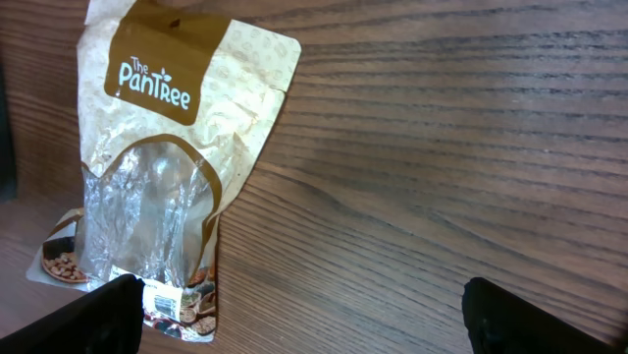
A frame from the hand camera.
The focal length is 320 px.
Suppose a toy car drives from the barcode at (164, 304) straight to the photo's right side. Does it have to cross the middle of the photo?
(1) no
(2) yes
(2) yes
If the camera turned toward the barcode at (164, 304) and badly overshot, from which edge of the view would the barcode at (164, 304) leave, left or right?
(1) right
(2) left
(1) right
